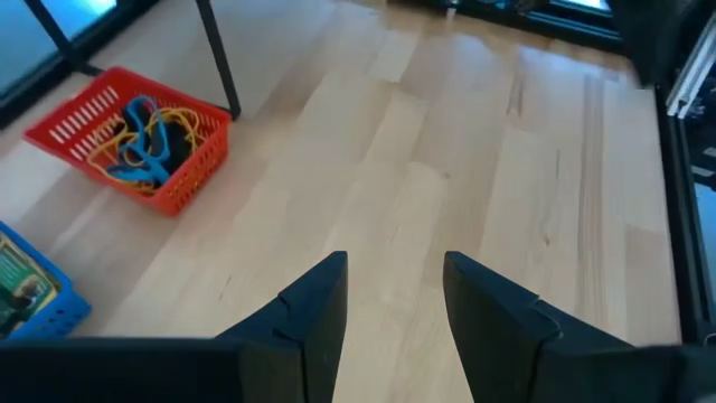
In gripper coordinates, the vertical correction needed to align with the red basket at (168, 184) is 0.033 m down.
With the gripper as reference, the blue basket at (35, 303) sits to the left.
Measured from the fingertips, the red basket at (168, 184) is 0.268 m away.
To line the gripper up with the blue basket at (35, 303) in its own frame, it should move 0.252 m to the left and 0.104 m down.
